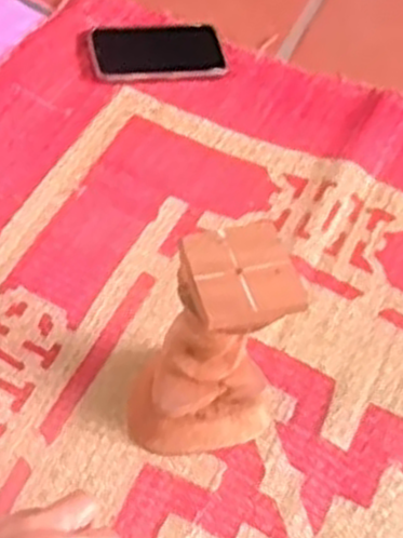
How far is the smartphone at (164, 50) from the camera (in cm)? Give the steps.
Edge pixels: (88, 56), (223, 50)
Real span across the line of sight ≈ 15.1 cm
Span in pixels = √((223 − 88)² + (56 − 50)²) = 135 px
Focal length ≈ 850 px
Distance from the camera = focal length × real span / span in pixels = 850 × 15.1 / 135 = 95.1 cm
